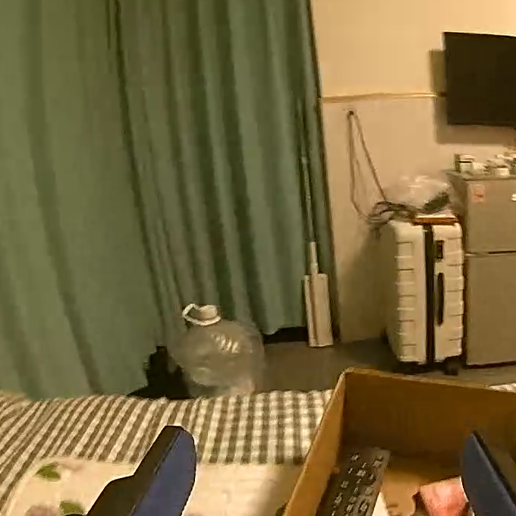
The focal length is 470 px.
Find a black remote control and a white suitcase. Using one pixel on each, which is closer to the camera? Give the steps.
Black remote control: pixel (353, 497), depth ≈ 39.1 cm
White suitcase: pixel (423, 292), depth ≈ 177.9 cm
Compare the depths: 39.1 < 177.9
Closer: black remote control
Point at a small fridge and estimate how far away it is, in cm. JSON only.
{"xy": [507, 265], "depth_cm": 175.6}
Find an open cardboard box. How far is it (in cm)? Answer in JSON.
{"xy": [423, 413], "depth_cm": 43.9}
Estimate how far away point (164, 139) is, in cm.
201.5
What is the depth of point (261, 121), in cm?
202.0
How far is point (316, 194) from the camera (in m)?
2.109
